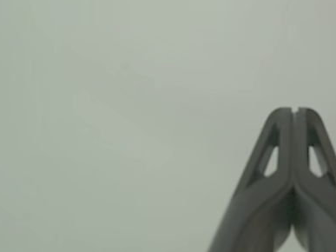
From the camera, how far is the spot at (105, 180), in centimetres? Around 81.0 cm.
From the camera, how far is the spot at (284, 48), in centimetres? Around 59.8 cm.
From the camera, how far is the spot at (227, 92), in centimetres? Around 66.0 cm.
